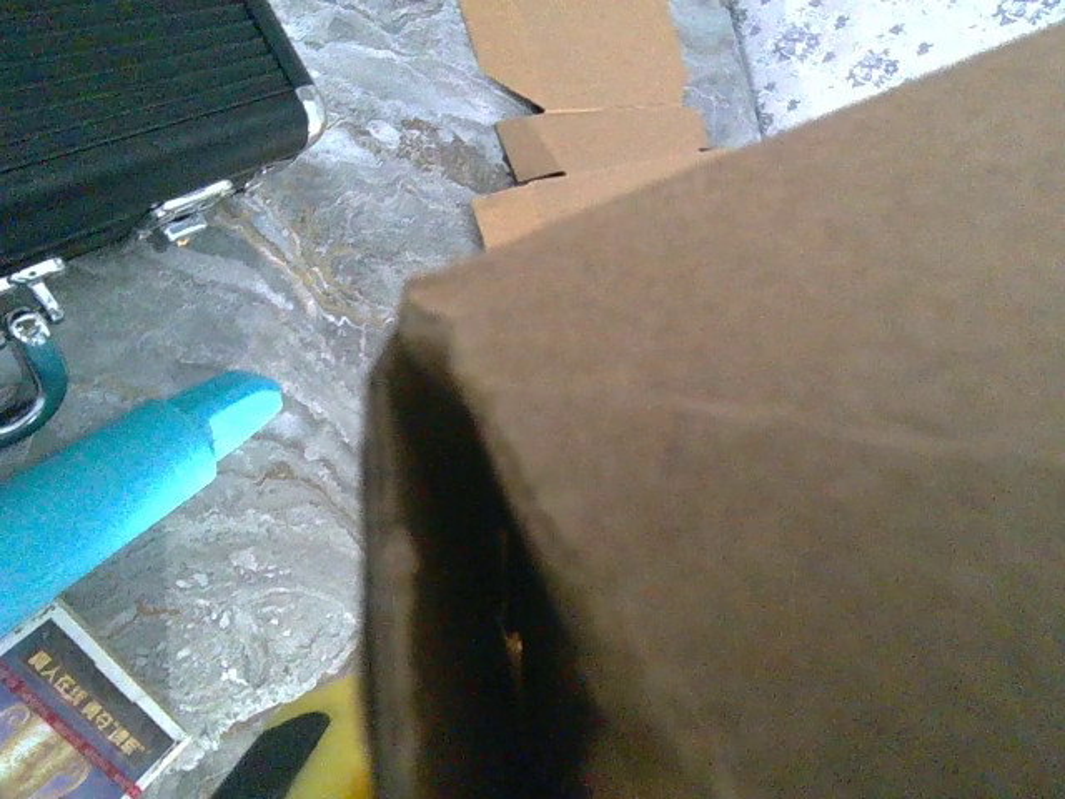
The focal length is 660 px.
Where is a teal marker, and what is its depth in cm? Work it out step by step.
Pixel: (84, 503)
Edges: (87, 437), (151, 525)
Size in pixels = √((151 - 87)² + (525 - 437)²) = 109 px
True size ≈ 3.0 cm
Depth = focal length × true size / size in pixels = 660 × 3.0 / 109 = 18.2 cm
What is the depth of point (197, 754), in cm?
21.4
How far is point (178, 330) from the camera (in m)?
0.227
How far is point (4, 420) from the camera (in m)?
0.181
